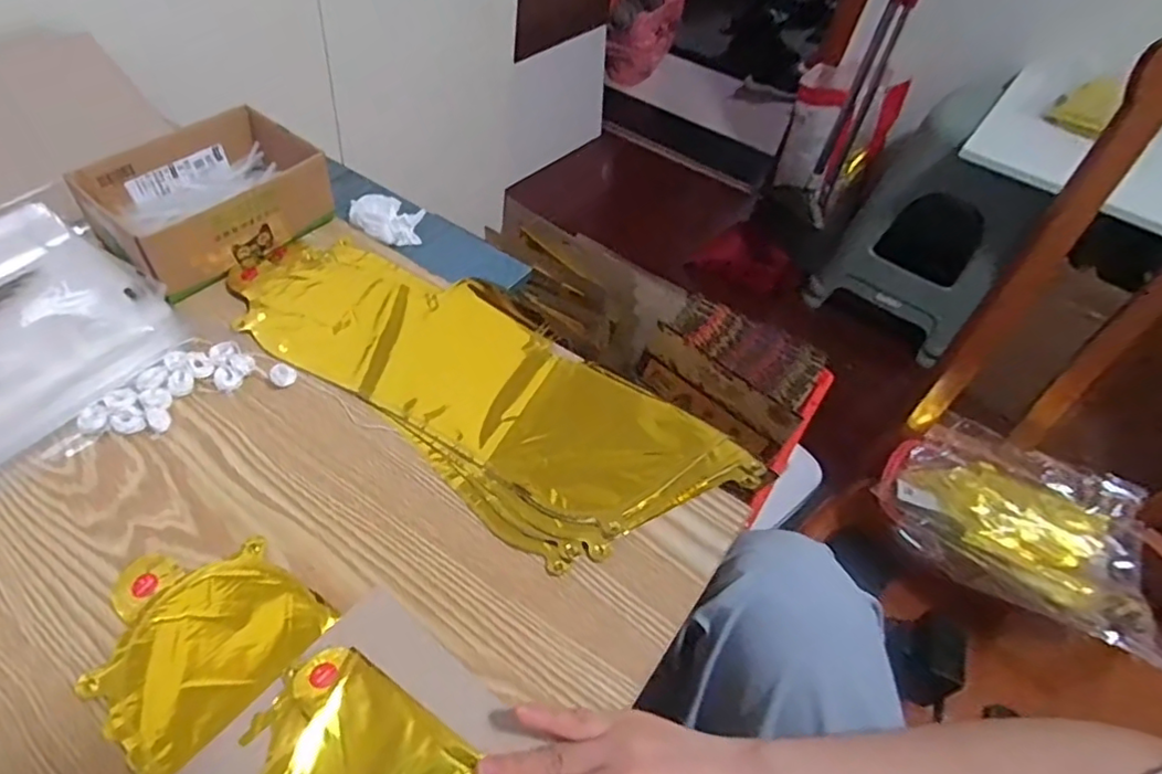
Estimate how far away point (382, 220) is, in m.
0.63
